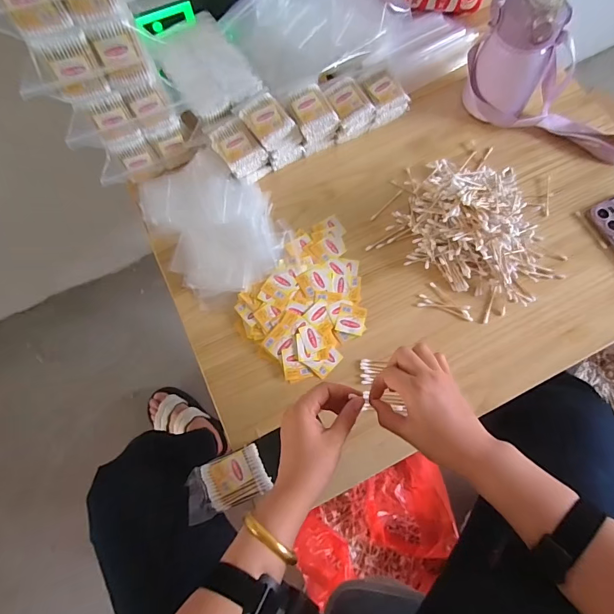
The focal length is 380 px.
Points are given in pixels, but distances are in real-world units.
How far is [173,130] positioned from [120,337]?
69.2cm

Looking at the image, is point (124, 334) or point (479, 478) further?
point (124, 334)

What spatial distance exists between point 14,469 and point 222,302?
895 mm

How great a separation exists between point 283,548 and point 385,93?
0.615m

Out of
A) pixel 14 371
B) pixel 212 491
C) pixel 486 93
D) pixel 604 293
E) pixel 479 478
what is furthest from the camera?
pixel 14 371

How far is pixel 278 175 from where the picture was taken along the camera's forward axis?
62.7 cm

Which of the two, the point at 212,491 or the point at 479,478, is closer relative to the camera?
the point at 479,478

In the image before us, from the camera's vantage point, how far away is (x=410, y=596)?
1.644 ft

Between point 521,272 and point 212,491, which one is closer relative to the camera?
point 212,491

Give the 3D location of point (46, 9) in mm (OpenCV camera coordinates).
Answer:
(-280, -321, 430)

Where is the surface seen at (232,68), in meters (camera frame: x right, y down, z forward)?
(-0.116, -0.375, 0.615)

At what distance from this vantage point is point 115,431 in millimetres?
1076

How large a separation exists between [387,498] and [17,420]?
3.210 ft

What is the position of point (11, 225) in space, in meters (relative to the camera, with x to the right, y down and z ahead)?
(-0.826, -0.228, 1.116)

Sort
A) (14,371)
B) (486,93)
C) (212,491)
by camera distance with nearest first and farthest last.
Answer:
(212,491)
(486,93)
(14,371)

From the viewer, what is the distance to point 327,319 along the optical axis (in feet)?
1.780

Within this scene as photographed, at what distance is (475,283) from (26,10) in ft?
2.035

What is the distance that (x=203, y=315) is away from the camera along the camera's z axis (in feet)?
1.850

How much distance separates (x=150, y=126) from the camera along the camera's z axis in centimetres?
57.6

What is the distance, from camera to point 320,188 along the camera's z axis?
61.9 cm

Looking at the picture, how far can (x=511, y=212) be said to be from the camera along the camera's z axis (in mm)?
517

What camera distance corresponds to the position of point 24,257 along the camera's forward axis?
45.23 inches

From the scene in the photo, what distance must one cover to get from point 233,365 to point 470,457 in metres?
0.324
